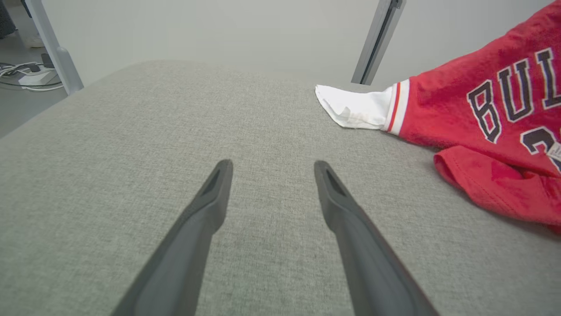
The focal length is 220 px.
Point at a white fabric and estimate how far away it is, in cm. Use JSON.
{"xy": [357, 110], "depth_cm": 25.0}
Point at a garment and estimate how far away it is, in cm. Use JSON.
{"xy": [476, 108], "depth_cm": 22.2}
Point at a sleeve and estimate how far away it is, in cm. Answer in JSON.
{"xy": [517, 193], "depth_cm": 17.5}
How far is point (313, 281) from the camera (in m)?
0.130
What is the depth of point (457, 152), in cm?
20.1
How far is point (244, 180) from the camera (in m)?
0.179
